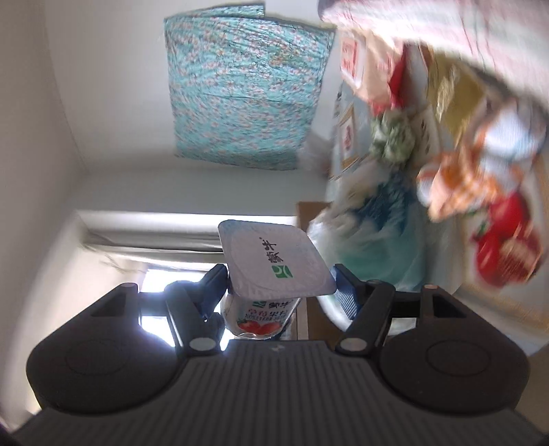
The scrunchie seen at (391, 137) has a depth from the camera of 263 mm.
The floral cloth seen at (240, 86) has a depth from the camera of 1715 mm.
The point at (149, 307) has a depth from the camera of 72 mm.
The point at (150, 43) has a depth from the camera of 1425 mm.
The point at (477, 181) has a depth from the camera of 113 mm.
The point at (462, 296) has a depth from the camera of 162 mm.
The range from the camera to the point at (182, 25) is 1366 mm.
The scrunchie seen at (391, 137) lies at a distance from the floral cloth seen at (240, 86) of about 1717 mm.
